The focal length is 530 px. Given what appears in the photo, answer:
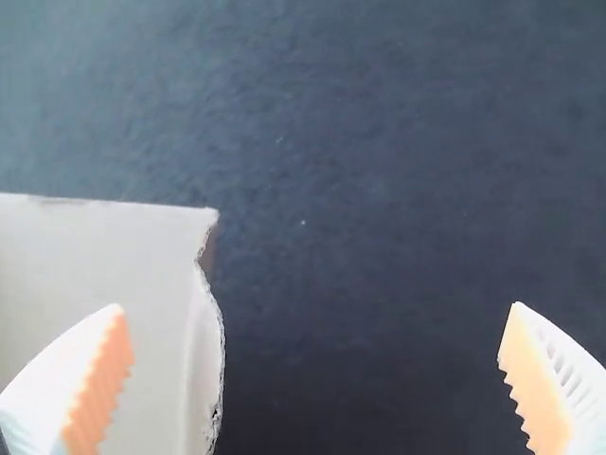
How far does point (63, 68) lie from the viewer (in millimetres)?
418

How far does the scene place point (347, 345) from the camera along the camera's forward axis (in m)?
0.28

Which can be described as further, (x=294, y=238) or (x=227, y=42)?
(x=227, y=42)

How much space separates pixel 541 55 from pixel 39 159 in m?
0.41

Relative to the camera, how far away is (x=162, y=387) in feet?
0.61

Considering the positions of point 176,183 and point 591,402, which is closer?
point 591,402

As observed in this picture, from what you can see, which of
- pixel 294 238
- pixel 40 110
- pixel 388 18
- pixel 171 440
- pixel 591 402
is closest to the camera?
pixel 591 402

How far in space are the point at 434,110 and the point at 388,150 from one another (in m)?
0.04

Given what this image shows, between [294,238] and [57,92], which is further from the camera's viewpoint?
[57,92]

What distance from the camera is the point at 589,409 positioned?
0.290ft

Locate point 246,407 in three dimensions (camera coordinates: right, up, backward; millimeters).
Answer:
(-36, -94, -278)

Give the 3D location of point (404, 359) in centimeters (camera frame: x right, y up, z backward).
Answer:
(5.1, -6.5, -27.2)

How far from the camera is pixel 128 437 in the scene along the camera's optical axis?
184 mm

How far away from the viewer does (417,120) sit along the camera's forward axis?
324 mm

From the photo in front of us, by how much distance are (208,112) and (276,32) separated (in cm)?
8.5

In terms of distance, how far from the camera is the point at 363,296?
28.9cm

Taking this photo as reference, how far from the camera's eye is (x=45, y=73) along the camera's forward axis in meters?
0.42

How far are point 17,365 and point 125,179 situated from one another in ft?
0.59

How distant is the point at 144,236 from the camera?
194 millimetres

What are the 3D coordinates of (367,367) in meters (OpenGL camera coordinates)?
(0.031, -0.069, -0.274)

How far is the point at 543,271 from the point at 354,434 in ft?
0.46

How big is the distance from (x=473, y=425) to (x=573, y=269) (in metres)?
0.11

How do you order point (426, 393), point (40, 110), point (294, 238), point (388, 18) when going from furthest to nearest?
1. point (40, 110)
2. point (388, 18)
3. point (294, 238)
4. point (426, 393)
